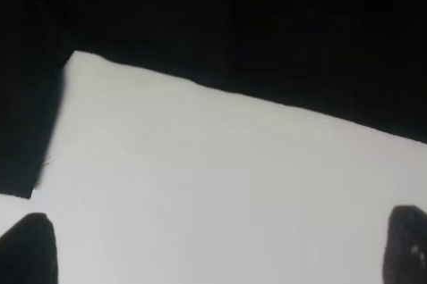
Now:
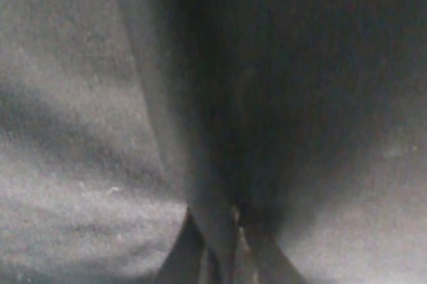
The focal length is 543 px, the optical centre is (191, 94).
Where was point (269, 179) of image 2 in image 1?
[276, 11]
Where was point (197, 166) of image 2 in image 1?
out of view
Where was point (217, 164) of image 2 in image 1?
out of view
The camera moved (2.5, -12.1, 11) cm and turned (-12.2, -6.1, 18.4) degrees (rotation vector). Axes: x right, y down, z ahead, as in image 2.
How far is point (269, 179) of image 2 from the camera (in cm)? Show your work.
In image 1: (276, 11)
Lens distortion: small
Without the rotation = (276, 11) rotated by (12.2, 6.1, -18.4) degrees = (290, -149)
Disparity in y = -149 − 179 = -328 px
Pixels from centre = -149 − 94 = -243 px
Depth = (focal length × move down − pixels from centre × move ahead) ÷ disparity = (543 × (-12.1) − (-243) × 11) ÷ (-328) = (-6570.3 − (-2673)) ÷ (-328) = -3897.3 ÷ (-328) = 11.9 cm
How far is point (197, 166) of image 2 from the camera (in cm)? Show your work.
In image 1: out of view, so can't triangulate
Depth ≈ 11.9 cm
